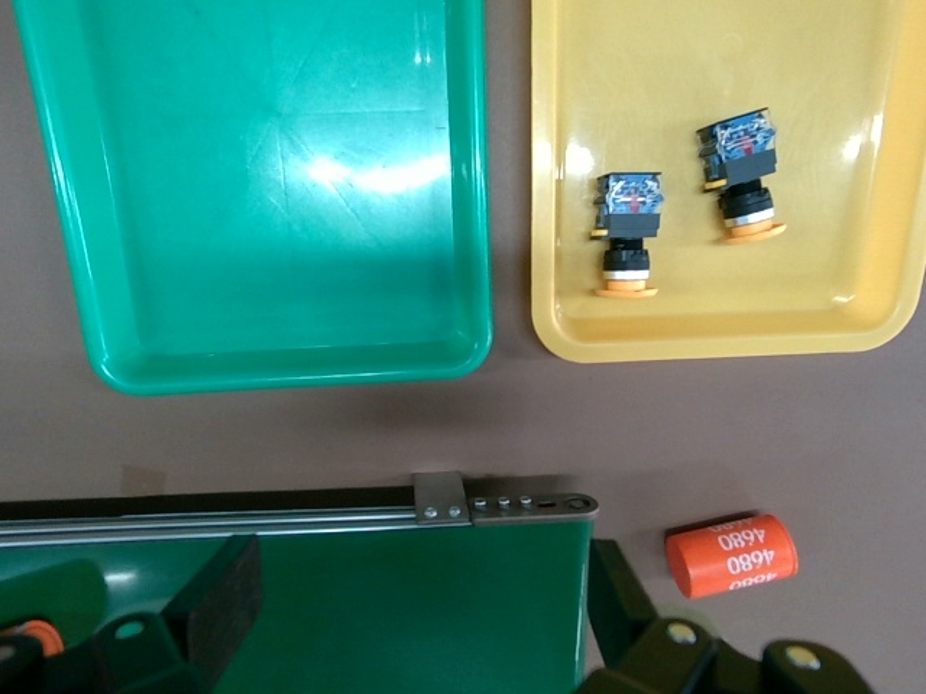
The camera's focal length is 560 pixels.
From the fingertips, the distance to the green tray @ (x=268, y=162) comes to 28.0 cm.
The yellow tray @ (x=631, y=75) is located 32.1 cm from the end effector's fingertips.
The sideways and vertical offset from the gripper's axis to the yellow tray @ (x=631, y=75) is 11.7 cm to the right and 21.0 cm up.
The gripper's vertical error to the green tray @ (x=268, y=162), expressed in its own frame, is 15.4 cm up.
